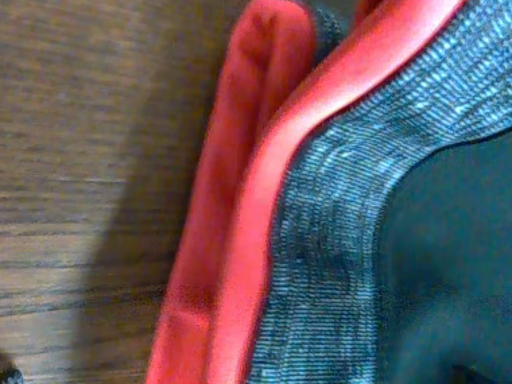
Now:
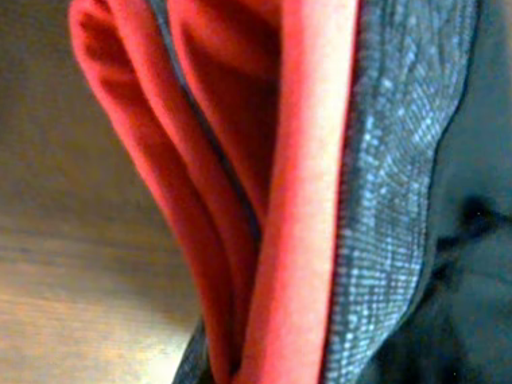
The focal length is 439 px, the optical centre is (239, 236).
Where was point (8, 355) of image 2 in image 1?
out of view
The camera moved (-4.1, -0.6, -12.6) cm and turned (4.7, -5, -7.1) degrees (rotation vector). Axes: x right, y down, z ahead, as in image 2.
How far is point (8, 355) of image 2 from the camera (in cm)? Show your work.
In image 1: out of view, so can't triangulate
Depth by eye ≈ 19.3 cm
